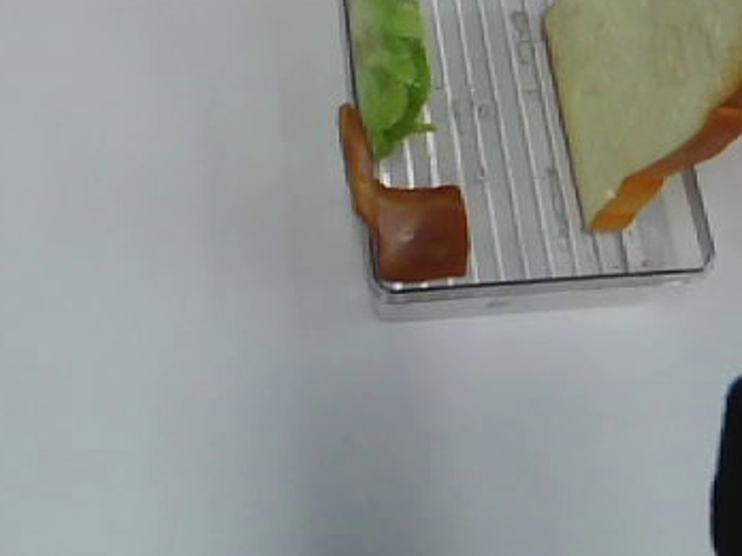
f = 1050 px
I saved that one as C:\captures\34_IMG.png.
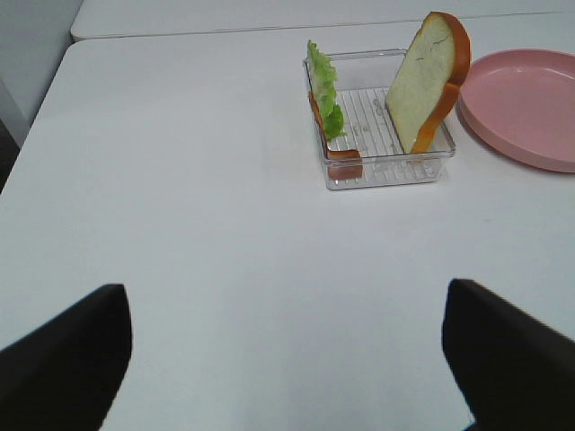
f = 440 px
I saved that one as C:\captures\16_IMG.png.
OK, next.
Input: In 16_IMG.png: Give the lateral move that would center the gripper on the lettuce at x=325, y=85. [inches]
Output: 1.9 in right, roughly.
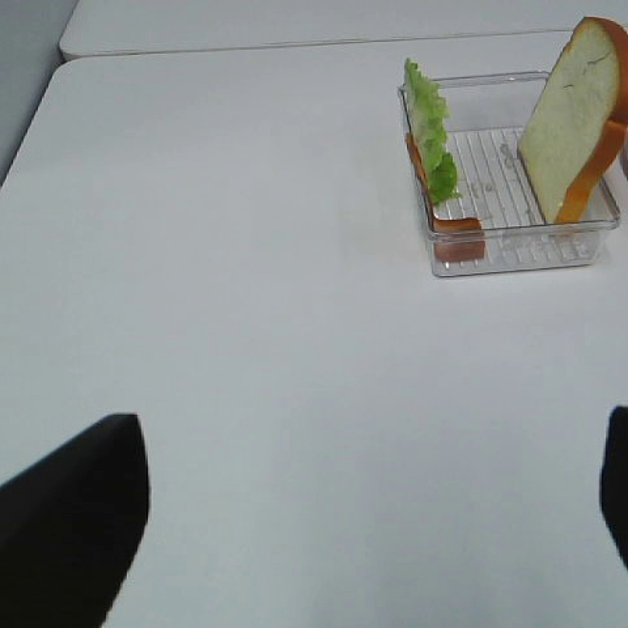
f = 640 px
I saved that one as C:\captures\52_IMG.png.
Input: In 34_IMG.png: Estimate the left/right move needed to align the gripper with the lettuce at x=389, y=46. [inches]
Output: That's 0.9 in right.
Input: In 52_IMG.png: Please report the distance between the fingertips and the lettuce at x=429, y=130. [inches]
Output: I estimate 15.2 in.
